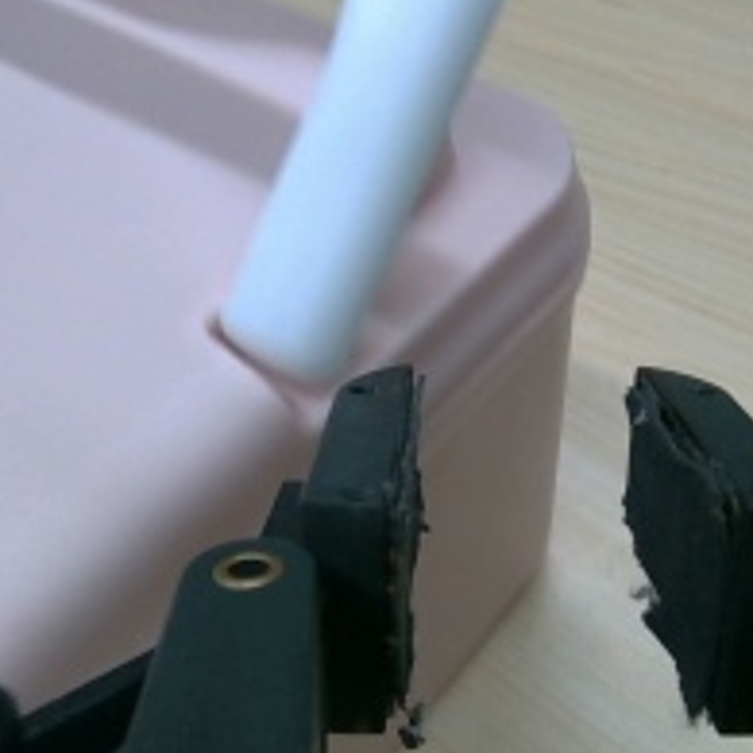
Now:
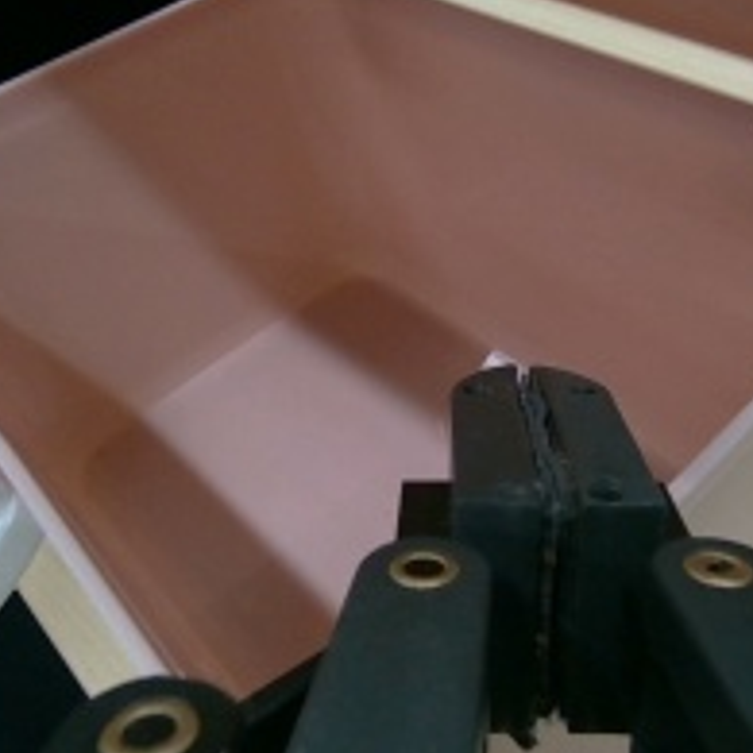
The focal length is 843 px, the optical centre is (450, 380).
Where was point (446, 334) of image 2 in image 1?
hidden
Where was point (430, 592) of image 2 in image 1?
on the gripper
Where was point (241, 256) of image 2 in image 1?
hidden
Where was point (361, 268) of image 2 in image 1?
hidden
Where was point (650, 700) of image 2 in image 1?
on the gripper
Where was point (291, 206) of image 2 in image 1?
hidden
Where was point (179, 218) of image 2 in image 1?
out of view
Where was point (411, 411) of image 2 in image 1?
hidden
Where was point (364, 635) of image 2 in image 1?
on the gripper
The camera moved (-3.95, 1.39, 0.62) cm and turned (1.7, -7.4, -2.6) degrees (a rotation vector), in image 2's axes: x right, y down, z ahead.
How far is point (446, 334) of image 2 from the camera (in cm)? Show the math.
Same point in image 1: hidden, so can't triangulate
Estimated depth ~ 31.9 cm
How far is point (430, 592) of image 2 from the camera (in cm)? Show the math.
Same point in image 1: it moves with the camera, so can't triangulate
Estimated depth ~ 6.7 cm
